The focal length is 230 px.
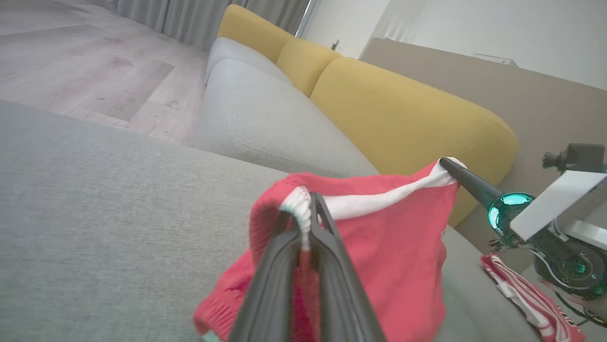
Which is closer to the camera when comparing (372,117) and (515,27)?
(372,117)

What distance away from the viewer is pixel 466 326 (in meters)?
0.262

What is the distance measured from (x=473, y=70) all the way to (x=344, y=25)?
146.1cm

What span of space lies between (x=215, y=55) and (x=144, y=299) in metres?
1.807

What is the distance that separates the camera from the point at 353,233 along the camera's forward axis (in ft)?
0.460

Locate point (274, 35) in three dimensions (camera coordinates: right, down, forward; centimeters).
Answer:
(-29.8, -150.9, 238.0)

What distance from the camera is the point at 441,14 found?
149.0cm

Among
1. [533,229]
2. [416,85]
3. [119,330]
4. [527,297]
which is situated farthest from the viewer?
[416,85]

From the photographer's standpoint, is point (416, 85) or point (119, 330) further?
point (416, 85)

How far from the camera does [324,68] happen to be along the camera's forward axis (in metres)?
1.554

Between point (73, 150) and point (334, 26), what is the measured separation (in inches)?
100.98

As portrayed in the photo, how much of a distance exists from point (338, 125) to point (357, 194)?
108.2 centimetres

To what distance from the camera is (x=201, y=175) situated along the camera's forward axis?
26.9 centimetres

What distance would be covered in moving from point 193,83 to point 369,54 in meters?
1.315

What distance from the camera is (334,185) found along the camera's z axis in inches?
5.31

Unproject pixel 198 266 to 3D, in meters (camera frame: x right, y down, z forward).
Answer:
(-0.078, 0.063, 0.171)

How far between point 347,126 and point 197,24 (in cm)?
287.3

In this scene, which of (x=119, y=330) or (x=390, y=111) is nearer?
(x=119, y=330)

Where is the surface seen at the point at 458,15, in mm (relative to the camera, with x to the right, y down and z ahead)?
(959, -1024, 1377)

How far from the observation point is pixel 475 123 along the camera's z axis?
0.644 meters

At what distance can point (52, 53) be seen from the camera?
43.57 inches

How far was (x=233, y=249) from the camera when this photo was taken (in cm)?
19.7

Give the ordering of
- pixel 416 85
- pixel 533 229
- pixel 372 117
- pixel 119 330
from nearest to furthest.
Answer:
pixel 119 330 < pixel 533 229 < pixel 416 85 < pixel 372 117
